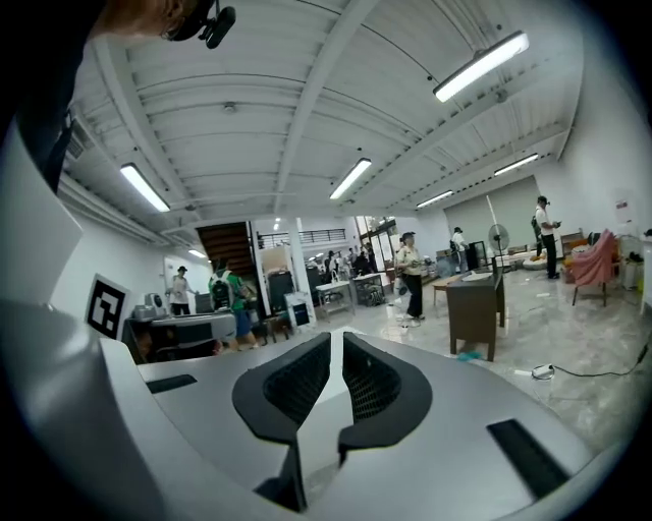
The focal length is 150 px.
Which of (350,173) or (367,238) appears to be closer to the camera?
(350,173)

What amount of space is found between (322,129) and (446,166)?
293.7 centimetres

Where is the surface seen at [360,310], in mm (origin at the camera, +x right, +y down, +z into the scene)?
(641, 1264, 3742)

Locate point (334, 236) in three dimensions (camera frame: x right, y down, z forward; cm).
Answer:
(0.2, -82.8, 519.8)

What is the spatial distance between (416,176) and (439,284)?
2517 millimetres

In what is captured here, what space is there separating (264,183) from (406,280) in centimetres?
308.8

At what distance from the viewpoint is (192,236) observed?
330.5cm

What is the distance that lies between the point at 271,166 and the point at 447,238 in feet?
17.32

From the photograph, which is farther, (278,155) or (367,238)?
(367,238)

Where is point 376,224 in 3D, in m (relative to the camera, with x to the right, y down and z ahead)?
(1.476, -1.291, 5.257)

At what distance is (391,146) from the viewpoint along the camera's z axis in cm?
206.0

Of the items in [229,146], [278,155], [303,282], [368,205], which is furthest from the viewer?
[368,205]

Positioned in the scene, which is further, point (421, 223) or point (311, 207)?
point (421, 223)

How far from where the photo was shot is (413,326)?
2.24m

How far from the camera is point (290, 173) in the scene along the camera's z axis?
94.90 inches

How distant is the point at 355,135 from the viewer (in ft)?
5.85

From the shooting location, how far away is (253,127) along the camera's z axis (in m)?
1.31

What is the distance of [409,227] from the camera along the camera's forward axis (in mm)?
5233

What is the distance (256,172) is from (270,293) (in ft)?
8.63

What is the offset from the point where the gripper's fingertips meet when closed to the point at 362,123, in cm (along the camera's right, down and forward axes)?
(35.9, -181.9, 146.5)

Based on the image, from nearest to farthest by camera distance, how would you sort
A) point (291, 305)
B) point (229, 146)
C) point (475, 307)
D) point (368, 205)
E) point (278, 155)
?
1. point (475, 307)
2. point (229, 146)
3. point (278, 155)
4. point (291, 305)
5. point (368, 205)

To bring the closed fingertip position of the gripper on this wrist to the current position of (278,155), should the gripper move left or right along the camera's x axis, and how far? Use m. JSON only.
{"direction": "left", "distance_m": 0.806}

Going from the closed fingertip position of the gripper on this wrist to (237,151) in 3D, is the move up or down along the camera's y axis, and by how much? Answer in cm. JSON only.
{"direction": "up", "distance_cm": 150.6}

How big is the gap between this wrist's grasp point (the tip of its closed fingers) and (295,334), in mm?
3215

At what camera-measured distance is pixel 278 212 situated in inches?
138.28

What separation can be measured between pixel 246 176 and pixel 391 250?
4.70 meters

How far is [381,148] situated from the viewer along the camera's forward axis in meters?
2.10
